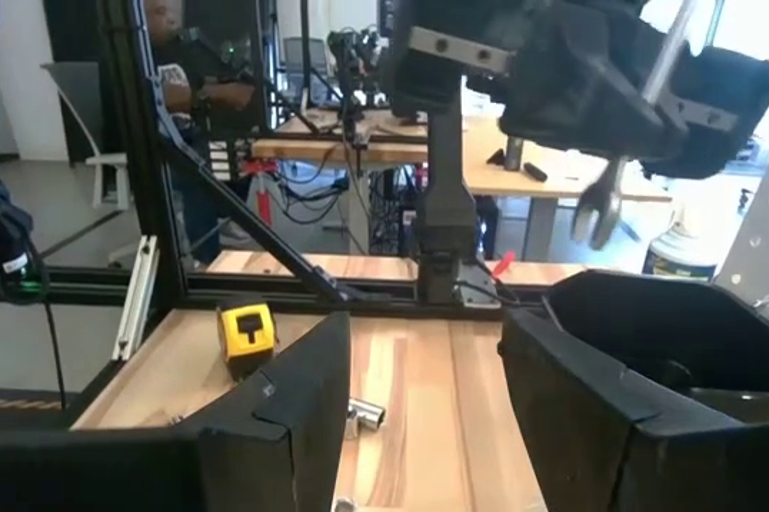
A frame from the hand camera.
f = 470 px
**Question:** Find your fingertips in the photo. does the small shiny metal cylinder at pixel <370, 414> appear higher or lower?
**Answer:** Lower

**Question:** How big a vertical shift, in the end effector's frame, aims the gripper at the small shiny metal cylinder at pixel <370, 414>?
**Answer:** Down by 25.0 cm

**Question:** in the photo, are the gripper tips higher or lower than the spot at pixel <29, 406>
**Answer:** Higher

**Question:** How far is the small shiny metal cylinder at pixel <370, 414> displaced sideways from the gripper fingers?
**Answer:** Left by 4.1 cm

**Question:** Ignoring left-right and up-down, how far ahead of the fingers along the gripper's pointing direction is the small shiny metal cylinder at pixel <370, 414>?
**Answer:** Approx. 27.5 cm

